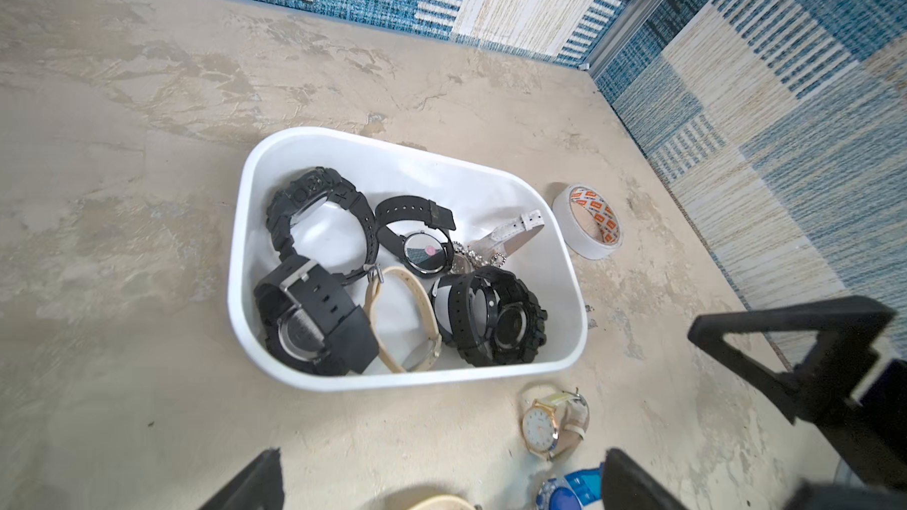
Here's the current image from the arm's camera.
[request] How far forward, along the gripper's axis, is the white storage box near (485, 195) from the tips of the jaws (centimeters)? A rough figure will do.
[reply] Looks like 24 cm.
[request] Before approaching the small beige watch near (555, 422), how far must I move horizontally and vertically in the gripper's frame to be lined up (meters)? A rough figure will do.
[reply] You'd move 0.08 m to the right and 0.12 m down.
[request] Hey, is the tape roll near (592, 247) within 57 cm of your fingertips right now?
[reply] Yes
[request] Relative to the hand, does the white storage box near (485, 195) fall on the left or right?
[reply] From what I can see, right.
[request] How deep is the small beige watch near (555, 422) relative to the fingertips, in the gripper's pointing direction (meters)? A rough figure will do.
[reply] About 0.11 m, forward only.
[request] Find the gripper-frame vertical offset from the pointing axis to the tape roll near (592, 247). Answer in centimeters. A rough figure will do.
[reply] The up/down offset of the tape roll near (592, 247) from the tool axis, in the tool frame, is 6 cm down.
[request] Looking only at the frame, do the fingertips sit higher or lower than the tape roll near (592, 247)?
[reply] In the frame, the fingertips appear lower than the tape roll near (592, 247).
